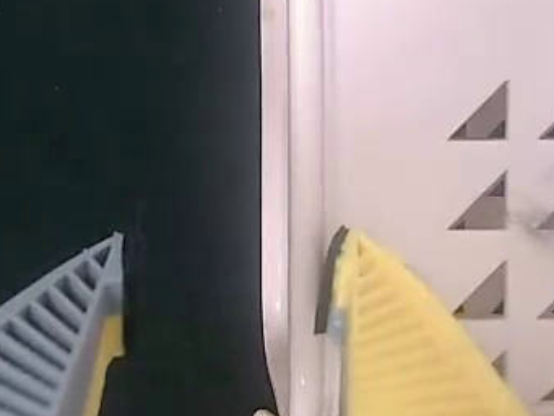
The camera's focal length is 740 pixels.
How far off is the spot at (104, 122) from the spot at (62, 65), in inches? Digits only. 0.7
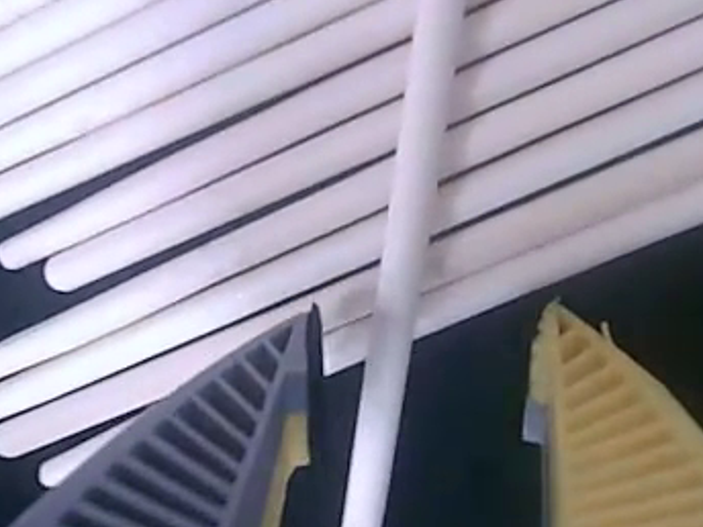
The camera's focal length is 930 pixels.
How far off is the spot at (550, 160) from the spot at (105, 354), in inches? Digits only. 3.1
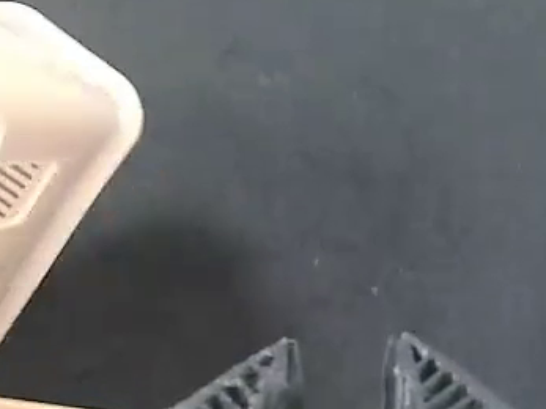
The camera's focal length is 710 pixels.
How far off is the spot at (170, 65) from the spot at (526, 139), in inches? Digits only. 7.0
